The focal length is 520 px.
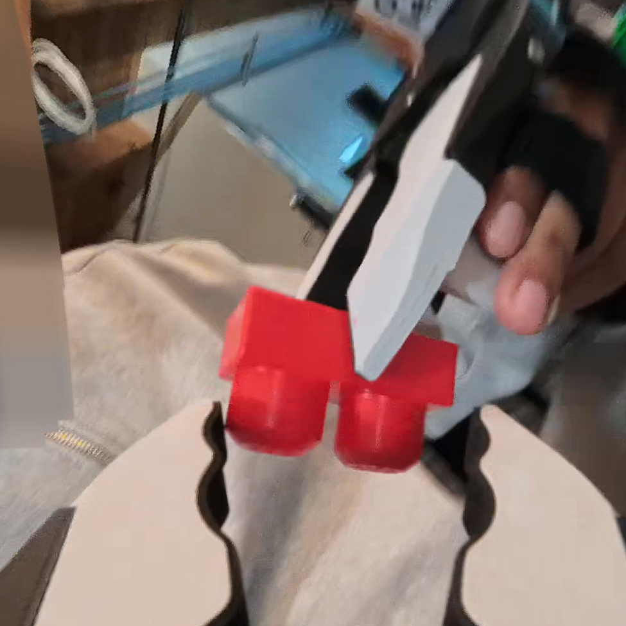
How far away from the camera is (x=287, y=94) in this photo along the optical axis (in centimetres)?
527.1

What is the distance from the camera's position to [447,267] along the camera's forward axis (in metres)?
0.135

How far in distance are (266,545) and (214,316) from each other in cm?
18.8

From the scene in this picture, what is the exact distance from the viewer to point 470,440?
11.8 centimetres

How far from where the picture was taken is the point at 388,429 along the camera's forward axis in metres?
0.132

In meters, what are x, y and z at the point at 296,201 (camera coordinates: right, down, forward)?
(-0.022, -0.173, 0.945)

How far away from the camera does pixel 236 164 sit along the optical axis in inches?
185.66

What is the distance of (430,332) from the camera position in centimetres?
20.7

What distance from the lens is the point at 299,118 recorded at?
16.935 ft

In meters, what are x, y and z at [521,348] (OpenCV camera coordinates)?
(0.115, 0.021, 0.280)

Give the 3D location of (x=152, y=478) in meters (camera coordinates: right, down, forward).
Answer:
(-0.030, 0.032, 0.095)

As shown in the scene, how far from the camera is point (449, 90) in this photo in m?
0.171

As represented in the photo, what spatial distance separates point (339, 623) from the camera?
25.4 cm
